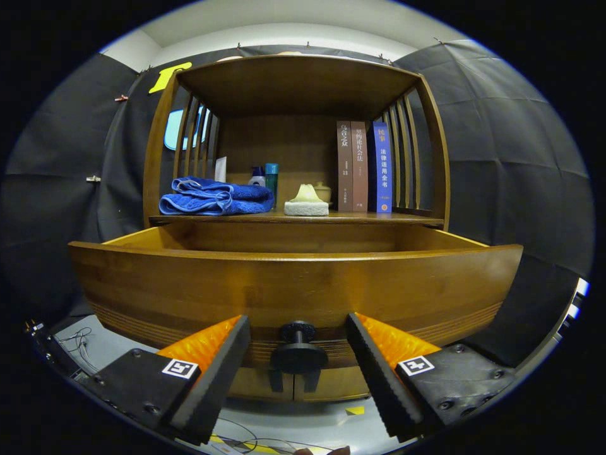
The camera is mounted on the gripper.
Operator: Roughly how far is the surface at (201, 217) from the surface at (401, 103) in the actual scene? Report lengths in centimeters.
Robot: approx 60.1cm
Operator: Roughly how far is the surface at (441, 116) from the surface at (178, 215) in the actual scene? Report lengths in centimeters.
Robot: approx 121.1cm
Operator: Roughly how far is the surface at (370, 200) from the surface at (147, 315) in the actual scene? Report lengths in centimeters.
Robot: approx 52.3cm
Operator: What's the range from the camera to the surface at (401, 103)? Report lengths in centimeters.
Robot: 43.5cm, roughly.
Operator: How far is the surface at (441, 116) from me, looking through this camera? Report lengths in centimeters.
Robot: Close to 73.3cm.
